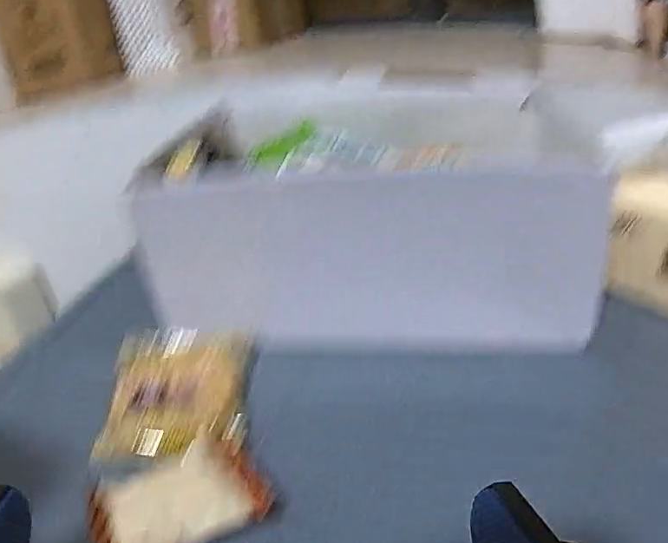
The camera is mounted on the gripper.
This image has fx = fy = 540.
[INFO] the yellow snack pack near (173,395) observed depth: 28.1 cm
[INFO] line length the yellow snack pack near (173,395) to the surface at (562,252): 23.1 cm
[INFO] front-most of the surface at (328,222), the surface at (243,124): the surface at (328,222)
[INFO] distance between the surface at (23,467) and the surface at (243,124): 34.5 cm
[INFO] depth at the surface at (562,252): 28.0 cm
